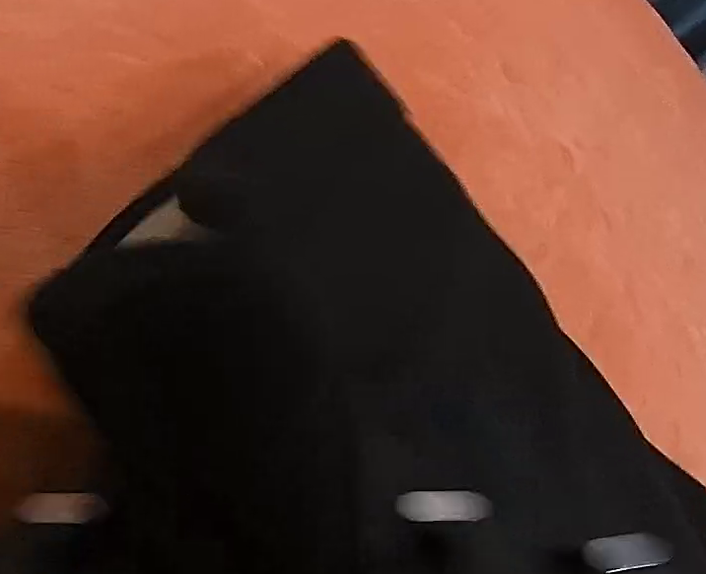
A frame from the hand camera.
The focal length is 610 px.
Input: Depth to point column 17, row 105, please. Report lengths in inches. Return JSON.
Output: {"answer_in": 5.0}
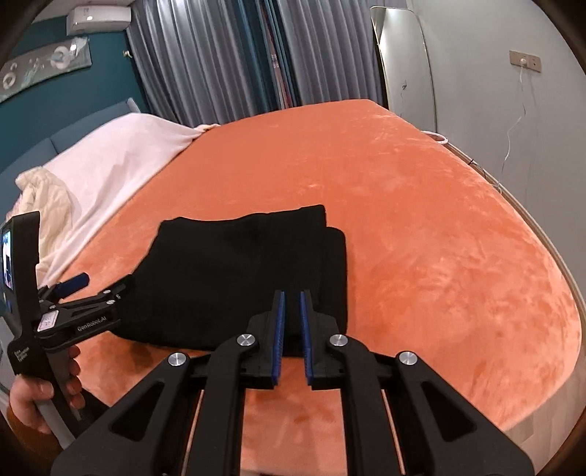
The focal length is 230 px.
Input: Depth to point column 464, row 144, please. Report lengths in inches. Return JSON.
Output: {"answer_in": 49.1}
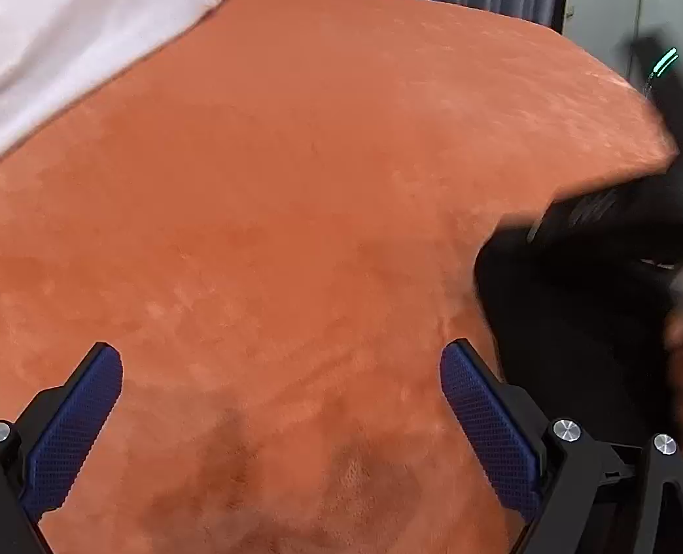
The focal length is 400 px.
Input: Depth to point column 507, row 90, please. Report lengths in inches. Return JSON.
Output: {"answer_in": 21.6}
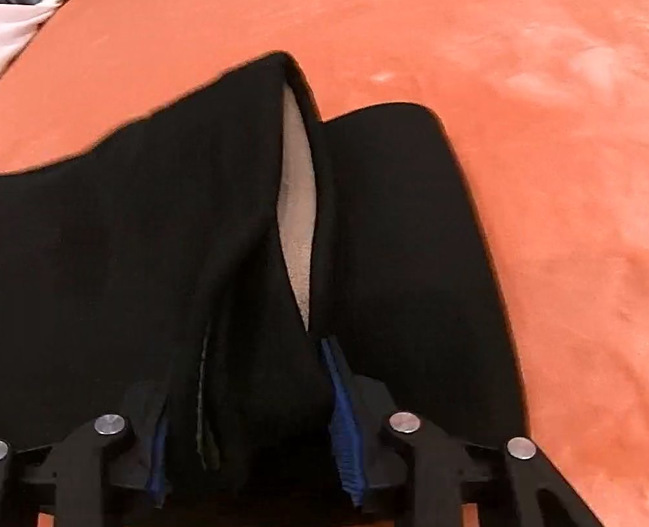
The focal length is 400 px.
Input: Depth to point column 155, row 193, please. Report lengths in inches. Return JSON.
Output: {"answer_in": 7.0}
